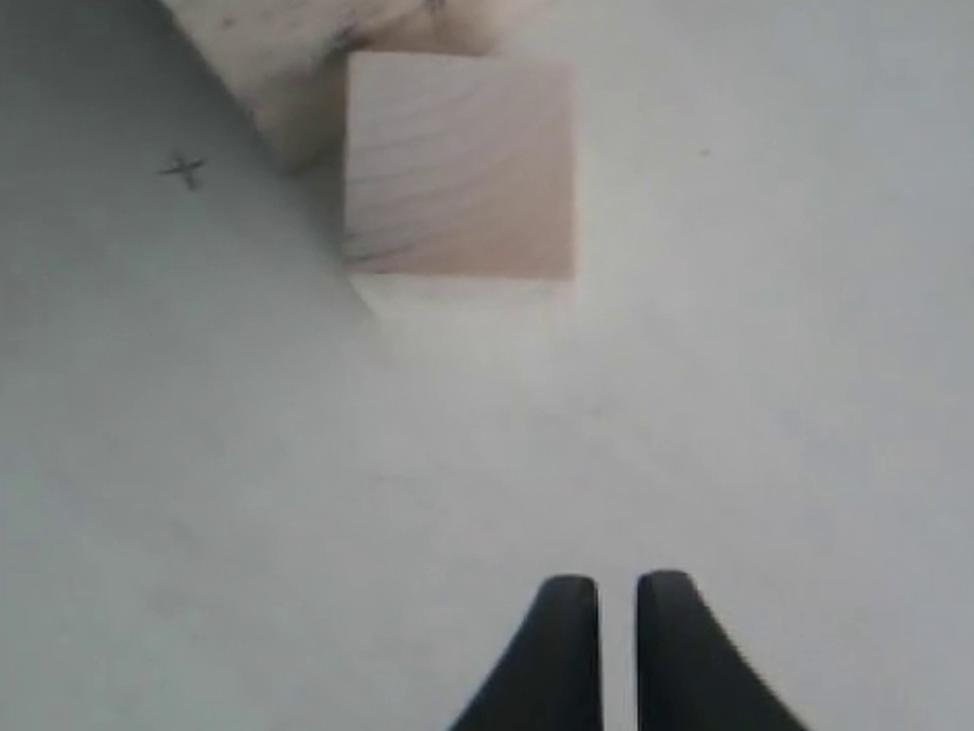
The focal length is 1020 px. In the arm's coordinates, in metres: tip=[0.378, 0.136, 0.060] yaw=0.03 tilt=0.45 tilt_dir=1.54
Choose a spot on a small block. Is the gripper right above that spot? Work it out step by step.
Small block: at (462, 163)
Going straight down, the gripper lands at: (586, 574)
Offset right in the picture ≈ -0.024 m
Offset up in the picture ≈ 0.072 m
Picture right, in the arm's axes = (cos(yaw), sin(yaw)) = (cos(0.03), sin(0.03)) = (1.000, 0.030)
Picture up, in the arm's axes = (-sin(yaw), cos(yaw)) = (-0.030, 1.000)
Move = offset right × picture right + offset up × picture up = -0.024 × (1.000, 0.030) + 0.072 × (-0.030, 1.000) = (-0.026, 0.071) m
New position = tip + move = (0.378, 0.136) + (-0.026, 0.071) = (0.352, 0.207) m
Length of the move = √((-0.026)² + 0.071²) = 0.076 m
Lined up (within 0.02 m)? 0.076 ≥ 0.02, so no
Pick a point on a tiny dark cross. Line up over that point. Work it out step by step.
Tiny dark cross: at (185, 171)
Going straight down, the gripper lands at: (586, 574)
Offset right in the picture ≈ -0.082 m
Offset up in the picture ≈ 0.078 m
Picture right, in the arm's axes = (cos(yaw), sin(yaw)) = (cos(0.03), sin(0.03)) = (1.000, 0.030)
Picture up, in the arm's axes = (-sin(yaw), cos(yaw)) = (-0.030, 1.000)
Move = offset right × picture right + offset up × picture up = -0.082 × (1.000, 0.030) + 0.078 × (-0.030, 1.000) = (-0.084, 0.076) m
New position = tip + move = (0.378, 0.136) + (-0.084, 0.076) = (0.294, 0.212) m
Length of the move = √((-0.084)² + 0.076²) = 0.113 m
Lined up already (within 0.02 m)? 0.113 ≥ 0.02, so no
